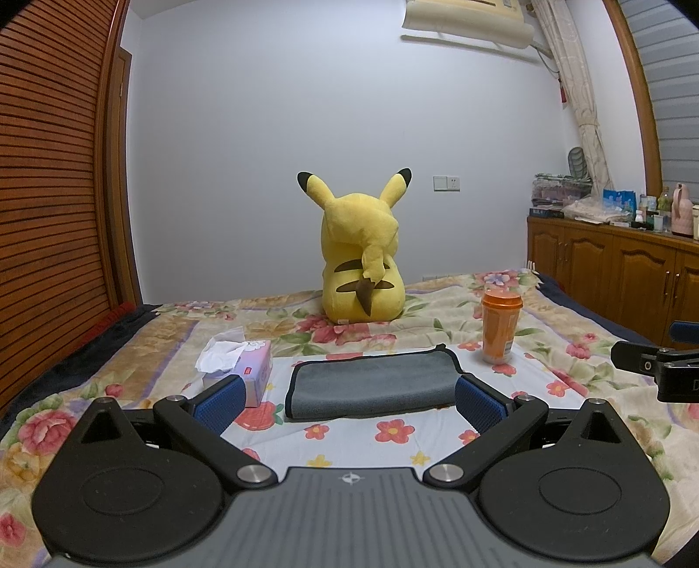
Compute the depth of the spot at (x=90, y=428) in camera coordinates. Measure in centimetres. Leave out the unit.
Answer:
6.4
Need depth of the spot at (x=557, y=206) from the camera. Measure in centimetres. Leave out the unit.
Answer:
161.7
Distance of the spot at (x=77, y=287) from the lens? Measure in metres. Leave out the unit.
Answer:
0.637
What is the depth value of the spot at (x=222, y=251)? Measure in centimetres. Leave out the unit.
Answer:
177.7
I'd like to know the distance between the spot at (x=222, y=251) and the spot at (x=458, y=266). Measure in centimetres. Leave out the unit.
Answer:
143.0
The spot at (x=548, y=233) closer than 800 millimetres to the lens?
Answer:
No
